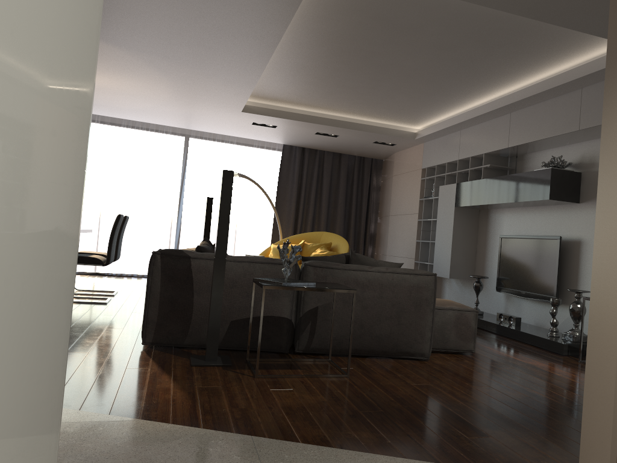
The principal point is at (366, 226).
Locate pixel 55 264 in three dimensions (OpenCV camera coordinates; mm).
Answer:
(-566, 70, 963)

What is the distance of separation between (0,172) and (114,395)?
7.41 ft

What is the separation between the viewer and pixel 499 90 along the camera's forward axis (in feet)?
19.4

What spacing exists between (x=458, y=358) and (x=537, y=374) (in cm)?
63

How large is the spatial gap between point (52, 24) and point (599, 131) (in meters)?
4.95

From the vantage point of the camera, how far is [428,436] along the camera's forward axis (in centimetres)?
244

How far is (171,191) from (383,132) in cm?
386

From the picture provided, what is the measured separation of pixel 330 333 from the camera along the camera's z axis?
3908 millimetres

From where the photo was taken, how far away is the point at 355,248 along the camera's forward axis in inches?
402

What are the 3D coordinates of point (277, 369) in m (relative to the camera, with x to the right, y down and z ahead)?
(-0.58, 0.93, 3.44)

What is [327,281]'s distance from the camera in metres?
3.94

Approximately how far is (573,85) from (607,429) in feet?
12.6

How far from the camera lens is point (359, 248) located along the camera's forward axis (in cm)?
1016

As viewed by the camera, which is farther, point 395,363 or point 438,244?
point 438,244

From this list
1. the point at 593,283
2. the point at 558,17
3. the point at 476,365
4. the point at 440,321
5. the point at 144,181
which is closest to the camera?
the point at 593,283

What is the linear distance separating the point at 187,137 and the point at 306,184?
2.21 metres

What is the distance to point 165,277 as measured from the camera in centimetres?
374

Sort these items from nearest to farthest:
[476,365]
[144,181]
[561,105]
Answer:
[476,365], [561,105], [144,181]

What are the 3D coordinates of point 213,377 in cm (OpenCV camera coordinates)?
(-90, 89, 313)

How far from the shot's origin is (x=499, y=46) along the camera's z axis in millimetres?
4653

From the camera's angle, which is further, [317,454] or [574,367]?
[574,367]

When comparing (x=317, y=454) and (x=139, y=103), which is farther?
(x=139, y=103)

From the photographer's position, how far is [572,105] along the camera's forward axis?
201 inches
